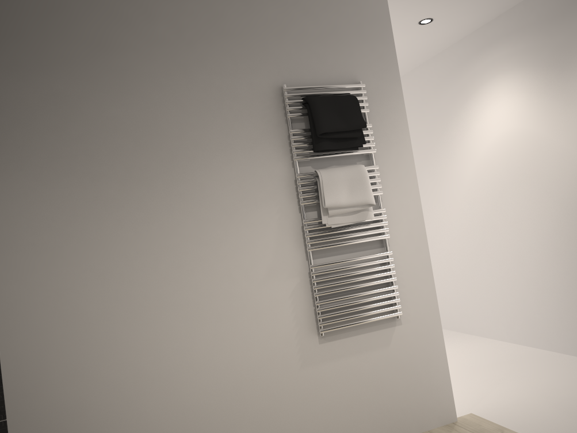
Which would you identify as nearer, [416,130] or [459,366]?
[459,366]

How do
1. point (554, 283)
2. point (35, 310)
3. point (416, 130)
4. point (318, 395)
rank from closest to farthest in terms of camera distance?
point (35, 310)
point (318, 395)
point (554, 283)
point (416, 130)

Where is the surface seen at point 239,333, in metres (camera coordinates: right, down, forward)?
(-0.24, 0.56, 2.45)

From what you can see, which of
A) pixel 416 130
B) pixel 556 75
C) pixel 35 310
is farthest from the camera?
pixel 416 130

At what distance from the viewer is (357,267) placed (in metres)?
2.64

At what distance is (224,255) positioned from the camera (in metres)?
2.45

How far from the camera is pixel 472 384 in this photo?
132 inches

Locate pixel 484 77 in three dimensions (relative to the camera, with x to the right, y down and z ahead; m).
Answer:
(1.56, -1.11, 4.03)

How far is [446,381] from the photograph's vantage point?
2.80 metres

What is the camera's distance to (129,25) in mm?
2389

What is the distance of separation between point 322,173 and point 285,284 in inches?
23.1

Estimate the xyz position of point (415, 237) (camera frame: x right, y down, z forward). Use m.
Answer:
(0.70, 0.12, 2.81)

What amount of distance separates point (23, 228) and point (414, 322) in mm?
1973

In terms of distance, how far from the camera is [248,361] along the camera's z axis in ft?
8.05

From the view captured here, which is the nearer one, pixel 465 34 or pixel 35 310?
pixel 35 310

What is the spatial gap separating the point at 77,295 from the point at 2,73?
102 cm

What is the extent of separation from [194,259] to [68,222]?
579 mm

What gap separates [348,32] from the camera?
2781mm

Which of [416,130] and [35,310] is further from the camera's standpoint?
[416,130]

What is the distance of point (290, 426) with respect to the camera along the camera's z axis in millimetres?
2494

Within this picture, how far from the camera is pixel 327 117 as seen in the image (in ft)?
8.35

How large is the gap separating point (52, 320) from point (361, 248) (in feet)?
4.95

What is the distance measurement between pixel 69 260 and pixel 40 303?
0.21m
